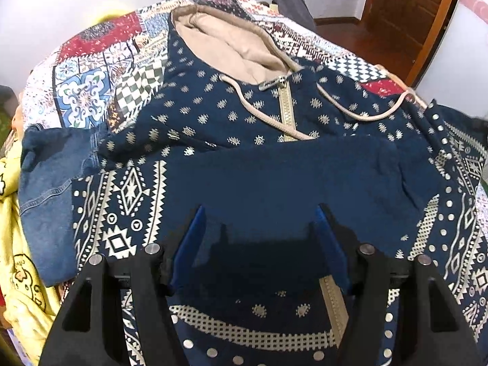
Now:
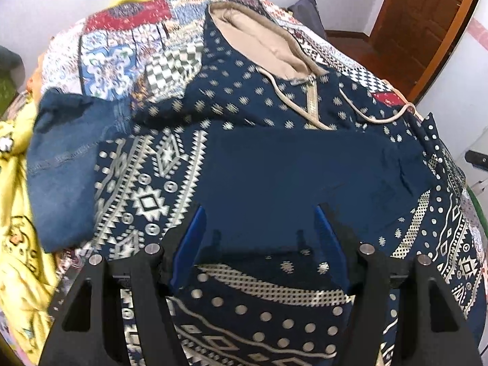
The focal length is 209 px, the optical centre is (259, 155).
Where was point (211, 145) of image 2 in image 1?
[172, 176]
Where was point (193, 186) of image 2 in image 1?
[158, 223]
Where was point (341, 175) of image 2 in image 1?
[324, 196]
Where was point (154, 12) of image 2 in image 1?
[124, 29]
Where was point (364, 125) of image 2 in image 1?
[354, 125]
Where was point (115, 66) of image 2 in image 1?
[90, 92]
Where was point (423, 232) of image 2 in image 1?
[431, 248]
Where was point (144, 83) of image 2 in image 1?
[115, 108]
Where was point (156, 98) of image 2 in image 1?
[123, 124]
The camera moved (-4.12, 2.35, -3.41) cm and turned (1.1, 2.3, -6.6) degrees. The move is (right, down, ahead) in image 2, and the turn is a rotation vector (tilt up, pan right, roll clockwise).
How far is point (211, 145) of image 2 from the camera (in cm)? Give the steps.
In image 1: (172, 176)
Lens distortion: too large to triangulate
Estimated depth ~ 21.4 cm
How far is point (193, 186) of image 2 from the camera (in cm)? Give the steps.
In image 1: (158, 223)
Lens distortion: too large to triangulate
Estimated depth ~ 19.4 cm
